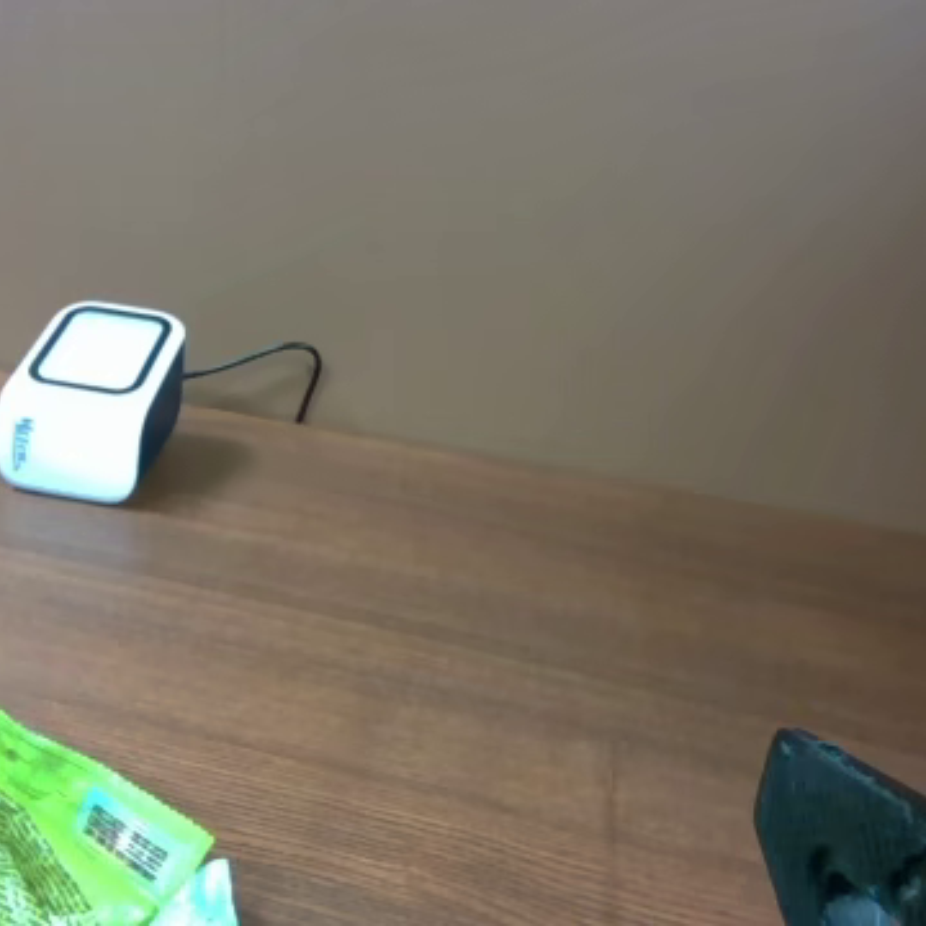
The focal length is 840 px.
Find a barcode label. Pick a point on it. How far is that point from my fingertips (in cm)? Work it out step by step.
Where the fingertips would meet: pixel (355, 766), depth ≈ 9.5 cm
Barcode label: pixel (117, 834), depth ≈ 26.4 cm
Forward = object depth - fingertip depth = 26.4 - 9.5 = 16.9 cm
Right of the fingertips ≈ -7.6 cm
Down from the fingertips ≈ 8.4 cm
Total distance = √(forward² + right² + down²) = √(16.9² + (-7.6)² + 8.4²) = 20.3 cm
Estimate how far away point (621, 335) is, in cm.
57.9
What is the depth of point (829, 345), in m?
0.56
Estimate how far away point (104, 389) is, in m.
0.49
